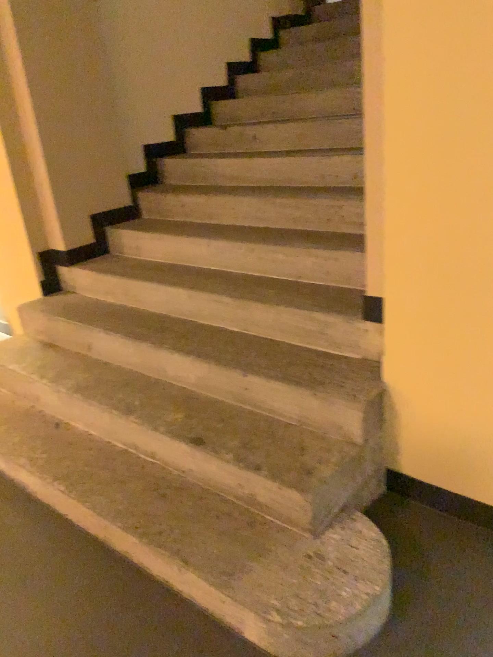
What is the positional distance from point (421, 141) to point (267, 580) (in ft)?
4.23

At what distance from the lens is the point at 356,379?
1914mm

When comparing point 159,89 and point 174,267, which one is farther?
point 159,89

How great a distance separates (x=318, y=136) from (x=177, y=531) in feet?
7.60

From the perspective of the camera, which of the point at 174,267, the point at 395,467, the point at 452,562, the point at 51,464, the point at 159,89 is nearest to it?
the point at 452,562

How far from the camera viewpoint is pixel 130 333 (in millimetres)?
2516

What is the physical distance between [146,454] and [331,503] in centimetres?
76

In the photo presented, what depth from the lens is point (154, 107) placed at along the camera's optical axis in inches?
142

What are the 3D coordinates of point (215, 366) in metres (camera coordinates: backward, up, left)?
(-2.15, -0.18, 0.12)

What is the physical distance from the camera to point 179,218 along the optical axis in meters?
3.18

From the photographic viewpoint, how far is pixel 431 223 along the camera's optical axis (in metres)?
1.56

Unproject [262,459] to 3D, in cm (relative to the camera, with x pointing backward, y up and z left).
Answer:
(-180, -45, -5)

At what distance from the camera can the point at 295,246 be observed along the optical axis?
2.62 m

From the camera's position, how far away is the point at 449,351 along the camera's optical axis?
166 cm

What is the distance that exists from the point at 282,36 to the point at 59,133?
2365 mm

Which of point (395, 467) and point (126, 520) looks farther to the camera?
point (395, 467)

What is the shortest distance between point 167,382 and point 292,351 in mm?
575

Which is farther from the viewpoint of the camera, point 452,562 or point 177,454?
point 177,454

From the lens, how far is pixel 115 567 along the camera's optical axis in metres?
1.81

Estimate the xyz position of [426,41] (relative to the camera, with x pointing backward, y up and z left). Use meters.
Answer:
(-1.40, 0.72, -0.46)

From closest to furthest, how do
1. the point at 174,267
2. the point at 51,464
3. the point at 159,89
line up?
1. the point at 51,464
2. the point at 174,267
3. the point at 159,89

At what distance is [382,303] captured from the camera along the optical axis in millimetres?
1899

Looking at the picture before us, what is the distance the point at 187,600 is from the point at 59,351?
1560 millimetres
